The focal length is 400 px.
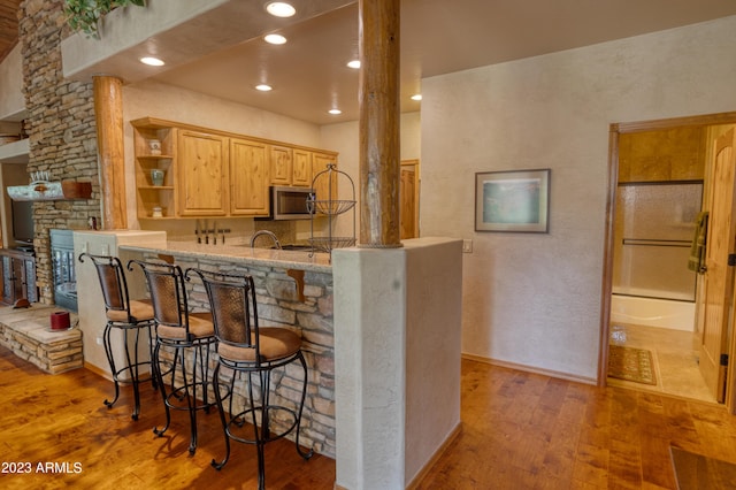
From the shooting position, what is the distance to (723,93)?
2787mm

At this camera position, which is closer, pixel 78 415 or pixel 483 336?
pixel 78 415

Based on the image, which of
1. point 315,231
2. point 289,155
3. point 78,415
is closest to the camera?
point 78,415

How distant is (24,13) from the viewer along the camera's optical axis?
184 inches

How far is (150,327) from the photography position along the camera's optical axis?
10.1 feet

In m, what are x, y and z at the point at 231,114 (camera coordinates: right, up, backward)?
(-1.68, 1.61, -4.95)

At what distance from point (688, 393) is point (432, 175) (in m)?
2.79

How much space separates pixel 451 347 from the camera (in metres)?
2.49

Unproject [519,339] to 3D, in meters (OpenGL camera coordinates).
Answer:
(1.39, -0.87, -3.69)

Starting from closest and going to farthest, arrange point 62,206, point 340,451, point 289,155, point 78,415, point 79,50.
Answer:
point 340,451 → point 78,415 → point 79,50 → point 62,206 → point 289,155

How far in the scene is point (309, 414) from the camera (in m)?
2.43

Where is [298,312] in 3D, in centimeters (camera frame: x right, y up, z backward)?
(-42, -40, -240)

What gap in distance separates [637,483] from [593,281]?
5.16 feet

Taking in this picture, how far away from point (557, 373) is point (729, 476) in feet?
4.47

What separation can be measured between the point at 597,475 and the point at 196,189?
414cm

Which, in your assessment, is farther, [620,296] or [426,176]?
[620,296]

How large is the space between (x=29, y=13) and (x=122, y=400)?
4.58 metres

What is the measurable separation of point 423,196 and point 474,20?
1.69 meters

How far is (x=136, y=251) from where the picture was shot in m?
3.19

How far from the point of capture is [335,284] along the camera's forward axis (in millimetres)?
1935

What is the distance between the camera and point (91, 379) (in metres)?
3.49

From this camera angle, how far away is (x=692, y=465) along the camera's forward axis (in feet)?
7.54
